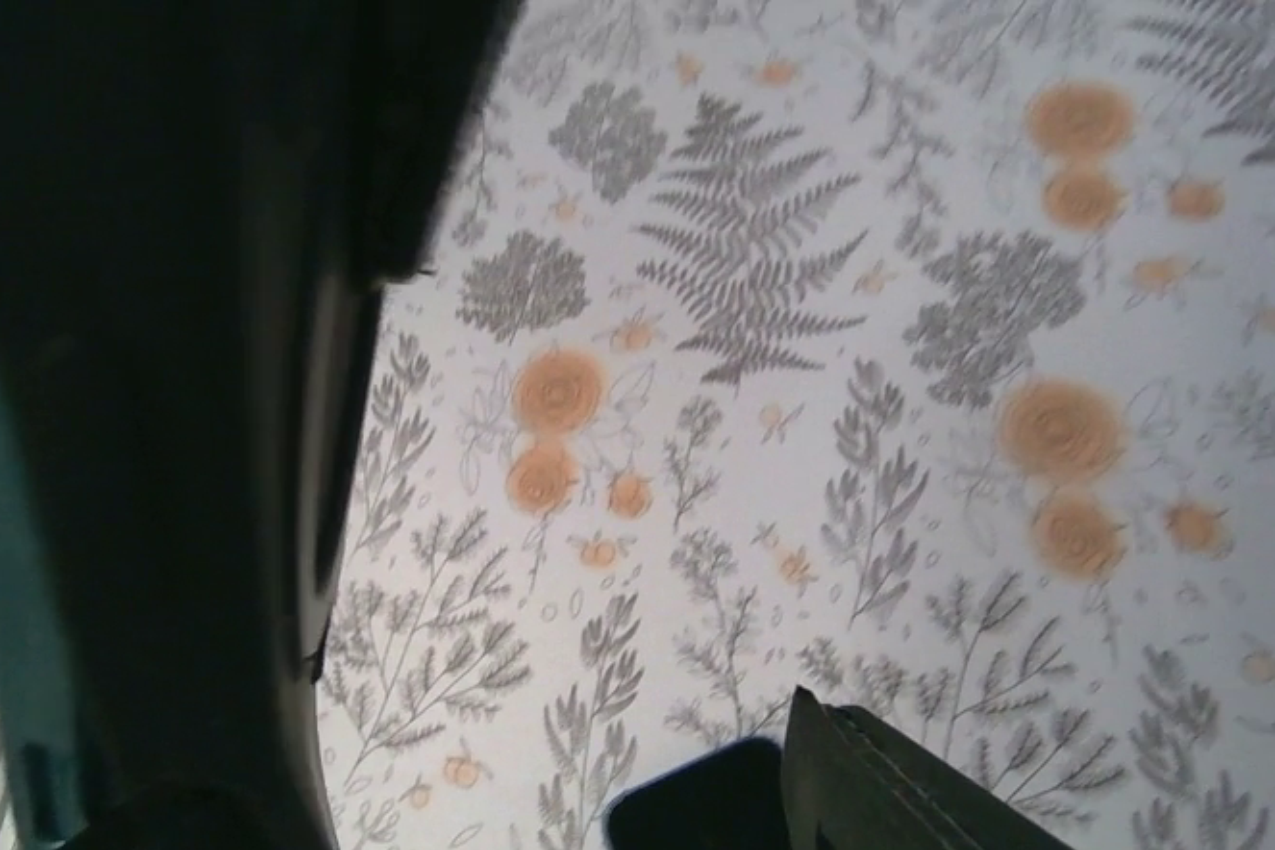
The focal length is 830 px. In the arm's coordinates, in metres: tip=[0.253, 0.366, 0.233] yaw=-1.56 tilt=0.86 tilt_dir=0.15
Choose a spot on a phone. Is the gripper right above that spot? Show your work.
Phone: pixel (699, 825)
Where the gripper would land: (662, 800)
Offset right in the picture ≈ 0.012 m
Offset up in the picture ≈ -0.008 m
Picture right, in the arm's axes = (cos(yaw), sin(yaw)) = (cos(-1.56), sin(-1.56)) = (0.011, -1.000)
Picture up, in the arm's axes = (-sin(yaw), cos(yaw)) = (1.000, 0.011)
Move = offset right · picture right + offset up · picture up = 0.012 · (0.011, -1.000) + (-0.008) · (1.000, 0.011) = (-0.008, -0.012) m
New position = tip + move = (0.253, 0.366) + (-0.008, -0.012) = (0.245, 0.354) m
Distance to move = √((-0.008)² + (-0.012)²) = 0.014 m
Lined up (within 0.02 m)? 0.014 < 0.02, so yes
